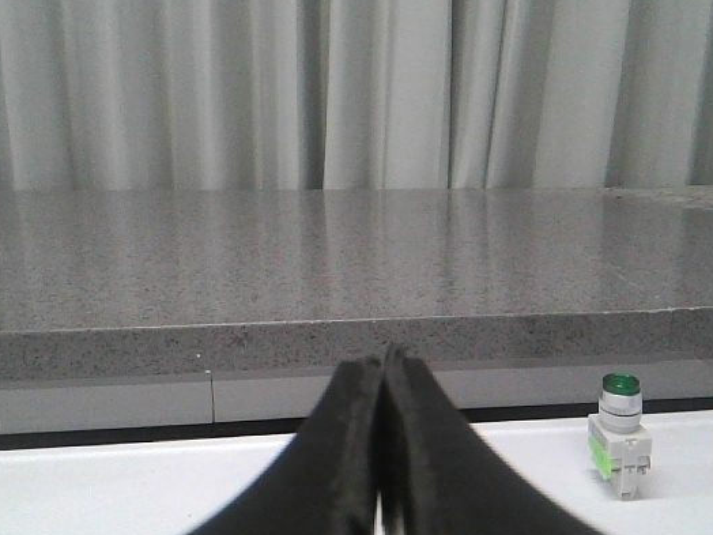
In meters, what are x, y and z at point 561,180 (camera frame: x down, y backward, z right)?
(-0.159, -1.202, 0.373)

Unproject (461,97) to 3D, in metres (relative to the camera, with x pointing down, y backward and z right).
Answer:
(-0.288, -1.119, 0.179)

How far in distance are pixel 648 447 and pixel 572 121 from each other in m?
0.84

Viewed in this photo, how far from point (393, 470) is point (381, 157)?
1.07 metres

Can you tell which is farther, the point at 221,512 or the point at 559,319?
the point at 559,319

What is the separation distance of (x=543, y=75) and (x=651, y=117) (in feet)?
0.73

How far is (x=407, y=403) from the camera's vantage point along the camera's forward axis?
3.94 inches

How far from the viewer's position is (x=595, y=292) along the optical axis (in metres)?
0.59

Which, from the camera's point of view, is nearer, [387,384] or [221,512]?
[221,512]

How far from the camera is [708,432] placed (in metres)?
0.54

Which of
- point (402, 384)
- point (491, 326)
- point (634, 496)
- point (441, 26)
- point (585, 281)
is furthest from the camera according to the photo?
point (441, 26)

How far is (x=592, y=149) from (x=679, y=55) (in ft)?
0.72

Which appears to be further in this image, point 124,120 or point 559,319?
point 124,120

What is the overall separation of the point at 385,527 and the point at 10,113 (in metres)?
1.15

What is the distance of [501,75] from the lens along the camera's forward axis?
111.1 centimetres

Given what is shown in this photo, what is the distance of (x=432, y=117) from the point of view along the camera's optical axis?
1.11m

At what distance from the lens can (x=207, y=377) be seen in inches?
20.82

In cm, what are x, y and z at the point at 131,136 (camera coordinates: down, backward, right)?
(-21.4, -110.6, -36.8)

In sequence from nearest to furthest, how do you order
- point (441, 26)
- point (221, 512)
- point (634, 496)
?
1. point (221, 512)
2. point (634, 496)
3. point (441, 26)

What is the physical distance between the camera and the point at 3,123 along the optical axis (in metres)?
1.09

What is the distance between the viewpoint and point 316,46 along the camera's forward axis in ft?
3.57

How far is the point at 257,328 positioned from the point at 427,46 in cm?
71.7

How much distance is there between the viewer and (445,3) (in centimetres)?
105.7
